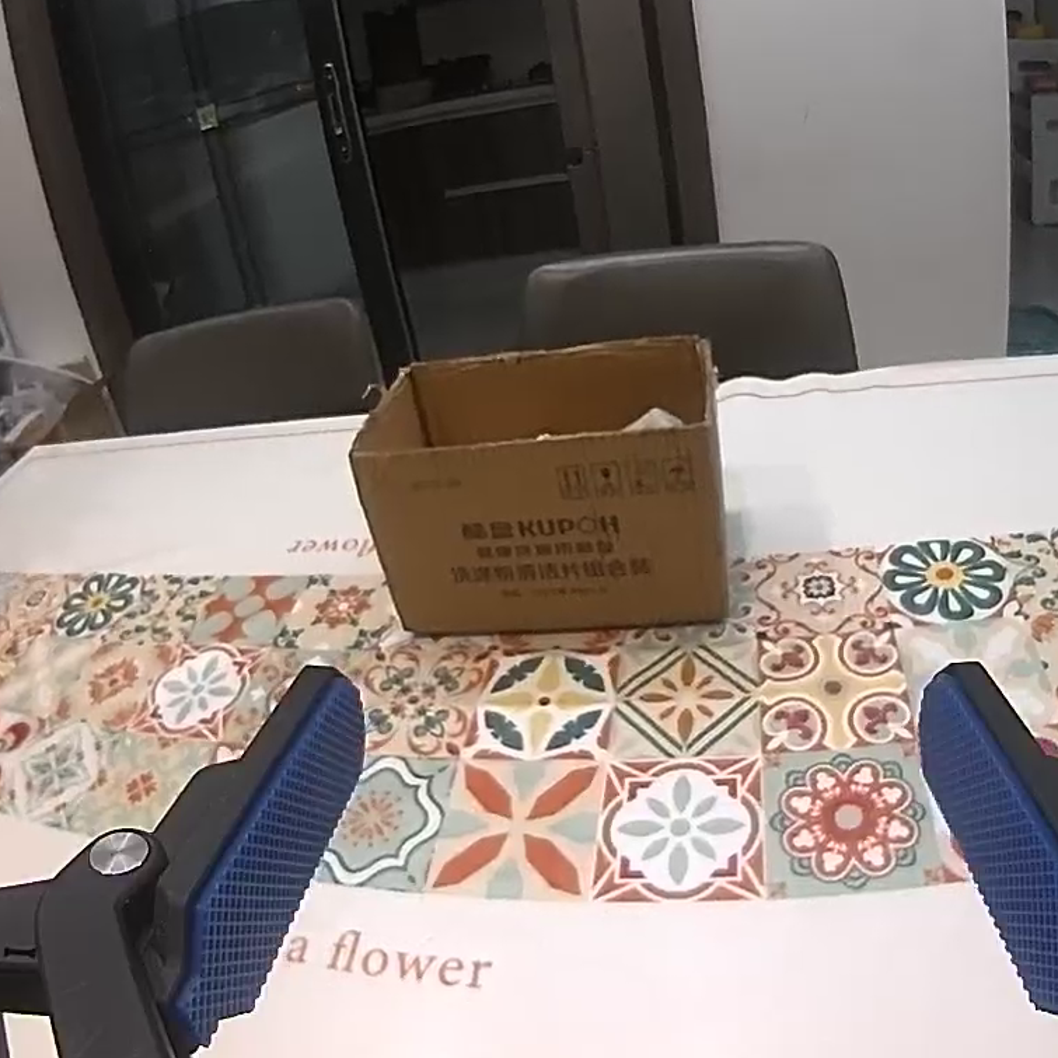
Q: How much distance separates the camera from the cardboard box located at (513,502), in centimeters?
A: roughly 53.3 cm
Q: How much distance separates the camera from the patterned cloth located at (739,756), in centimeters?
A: roughly 47.4 cm
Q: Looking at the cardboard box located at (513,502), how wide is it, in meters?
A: roughly 0.230 m
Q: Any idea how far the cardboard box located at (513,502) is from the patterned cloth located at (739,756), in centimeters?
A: roughly 20.6 cm
